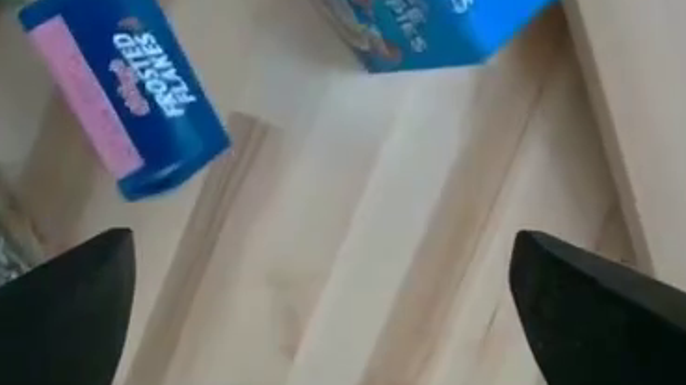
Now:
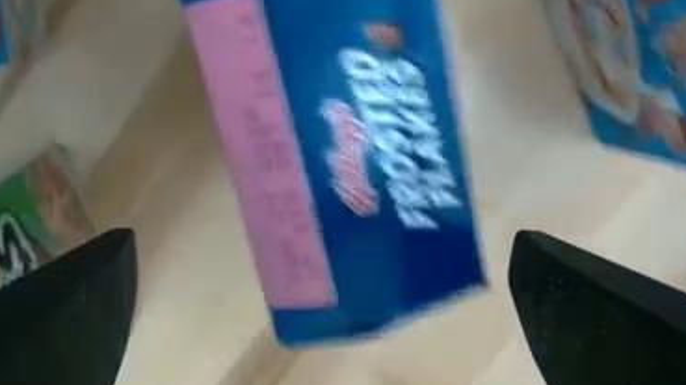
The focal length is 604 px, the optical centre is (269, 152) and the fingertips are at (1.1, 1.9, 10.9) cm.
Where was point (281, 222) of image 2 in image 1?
[104, 130]
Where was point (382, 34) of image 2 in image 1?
[128, 22]
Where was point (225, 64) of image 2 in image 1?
[55, 55]
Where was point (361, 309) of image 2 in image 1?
[158, 165]
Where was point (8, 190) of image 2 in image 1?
out of view
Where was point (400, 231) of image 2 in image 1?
[165, 119]
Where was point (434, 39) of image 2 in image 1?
[161, 20]
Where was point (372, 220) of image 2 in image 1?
[148, 116]
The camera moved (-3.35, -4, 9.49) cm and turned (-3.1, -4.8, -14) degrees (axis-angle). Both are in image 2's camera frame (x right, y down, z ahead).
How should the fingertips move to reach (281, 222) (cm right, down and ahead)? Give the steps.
In image 1: (104, 130)
Lens distortion: small
With the camera's turn undone = (104, 130) rotated by (3.1, 4.8, 14) degrees = (170, 65)
Disparity in y = 65 - 222 = -157 px
Pixels from centre = 65 - 152 = -87 px
Depth = (focal length * move down - pixels from centre * move ahead) / disparity = (604 * (-4) - (-87) * 9.49) / (-157) = (-2416 - (-825.63)) / (-157) = -1590.37 / (-157) = 10.1 cm
Right of the camera = (x - centre x) * depth / focal length = (281 - 269) * 10.1 / 604 = 0.2 cm
Down from the camera = (y - centre y) * depth / focal length = (222 - 152) * 10.1 / 604 = 1.2 cm
From the fingertips = (right, down, depth) - fingertips = (0.2, 1.2, 10.1) - (1.1, 1.9, 10.9) = (-0.9, -0.7, -0.8) cm
Between the fingers? yes
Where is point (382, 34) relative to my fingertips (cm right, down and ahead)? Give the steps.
In image 1: (128, 22)
Lens distortion: small
With the camera's turn undone = (128, 22) rotated by (3.1, 4.8, 14) degrees = (218, -35)
Disparity in x = 218 - 382 = -164 px
Pixels from centre = 218 - 269 = -51 px
Depth = (focal length * move right - pixels from centre * move ahead) / disparity = (604 * (-3.35) - (-51) * 9.49) / (-164) = (-2023.4 - (-483.99)) / (-164) = -1539.41 / (-164) = 9.4 cm
Right of the camera = (x - centre x) * depth / focal length = (382 - 269) * 9.4 / 604 = 1.8 cm
Down from the camera = (y - centre y) * depth / focal length = (34 - 152) * 9.4 / 604 = -1.8 cm
From the fingertips = (right, down, depth) - fingertips = (1.8, -1.8, 9.4) - (1.1, 1.9, 10.9) = (0.7, -3.7, -1.5) cm
Between the fingers? no
